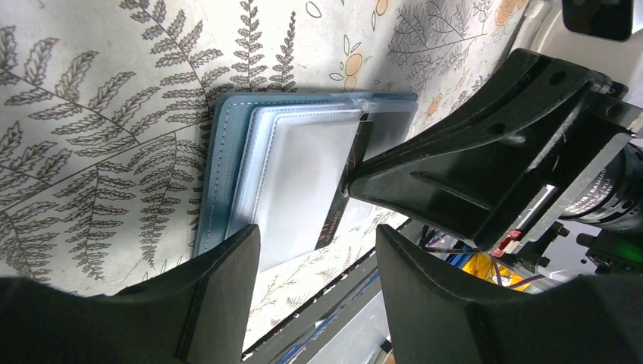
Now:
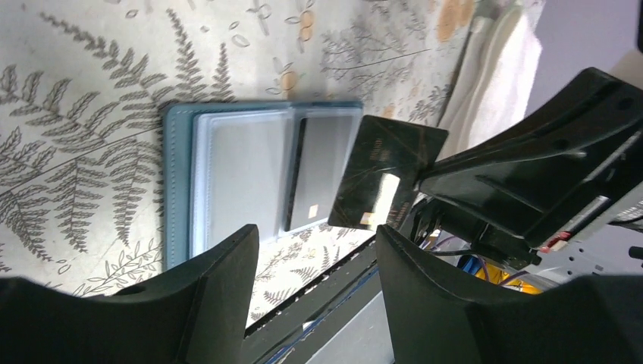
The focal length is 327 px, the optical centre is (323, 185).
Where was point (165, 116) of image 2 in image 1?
[218, 108]
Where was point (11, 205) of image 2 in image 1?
[6, 231]
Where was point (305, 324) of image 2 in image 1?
[317, 323]
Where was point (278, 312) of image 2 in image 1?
[296, 315]
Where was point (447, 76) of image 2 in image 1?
[492, 64]
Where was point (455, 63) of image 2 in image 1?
[502, 51]
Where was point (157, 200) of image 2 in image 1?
[192, 211]
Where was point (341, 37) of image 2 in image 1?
[414, 14]
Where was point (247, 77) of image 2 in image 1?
[312, 58]
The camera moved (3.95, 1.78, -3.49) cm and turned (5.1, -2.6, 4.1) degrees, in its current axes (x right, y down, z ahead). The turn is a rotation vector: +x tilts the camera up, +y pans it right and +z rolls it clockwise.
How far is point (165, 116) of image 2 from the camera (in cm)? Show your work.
In image 1: (218, 108)
Lens distortion: small
With the camera's turn undone = (218, 108) rotated by (-5.1, 2.6, -4.1) degrees = (232, 146)
Shift in x = 232 - 165 = 67 px
Pixels from centre = 232 - 323 = -91 px
Depth = (focal length · move right - pixels from centre · move ahead) / shift = (327 · 3.95 - (-91) · (-3.49)) / 67 = (1291.65 - 317.59) / 67 = 974.06 / 67 = 14.5 cm
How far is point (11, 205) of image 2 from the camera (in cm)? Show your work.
In image 1: (6, 231)
Lens distortion: small
With the camera's turn undone = (6, 231) rotated by (-5.1, 2.6, -4.1) degrees = (33, 280)
Shift in y = 280 - 205 = 75 px
Pixels from centre = 280 - 185 = 95 px
Depth = (focal length · move down - pixels from centre · move ahead) / shift = (327 · 1.78 - 95 · (-3.49)) / 75 = (582.06 - (-331.55)) / 75 = 913.61 / 75 = 12.2 cm
